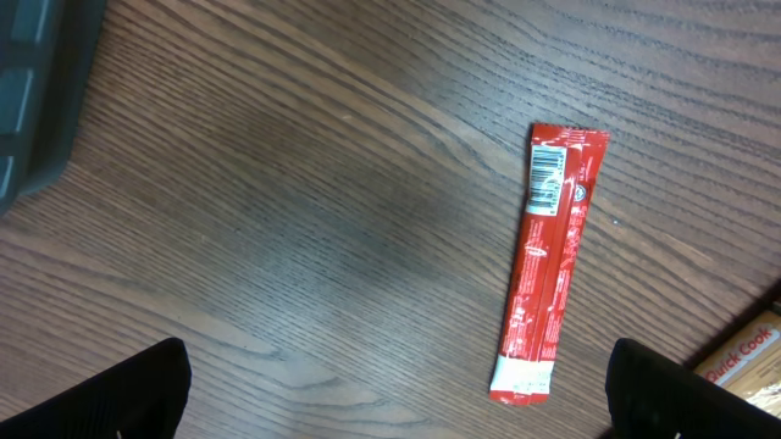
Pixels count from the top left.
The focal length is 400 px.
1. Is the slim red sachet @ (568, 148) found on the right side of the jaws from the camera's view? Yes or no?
yes
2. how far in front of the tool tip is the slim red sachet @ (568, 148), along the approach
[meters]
I'd say 0.113 m.
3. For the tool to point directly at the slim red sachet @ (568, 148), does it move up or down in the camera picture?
Go up.
